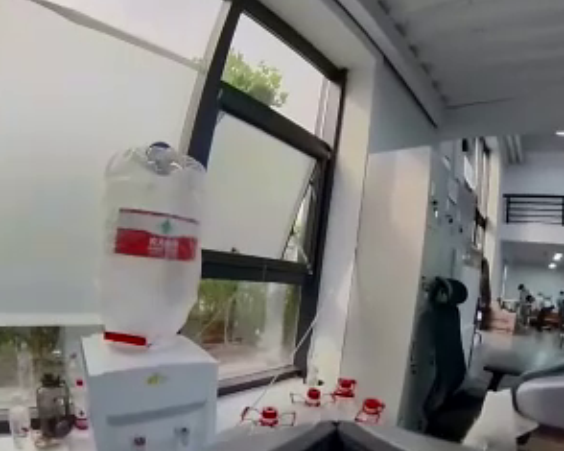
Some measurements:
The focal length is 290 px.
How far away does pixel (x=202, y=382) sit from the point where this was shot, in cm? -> Close to 63.9 centimetres.
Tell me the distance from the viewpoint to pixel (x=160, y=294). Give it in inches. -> Looks like 25.0 inches.
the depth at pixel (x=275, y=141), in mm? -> Its depth is about 1774 millimetres.
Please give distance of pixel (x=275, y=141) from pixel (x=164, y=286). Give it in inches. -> Roughly 52.0 inches.
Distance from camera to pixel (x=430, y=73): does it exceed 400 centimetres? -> No
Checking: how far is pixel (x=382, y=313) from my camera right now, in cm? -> Pixel (x=382, y=313) sits about 144.5 centimetres away.
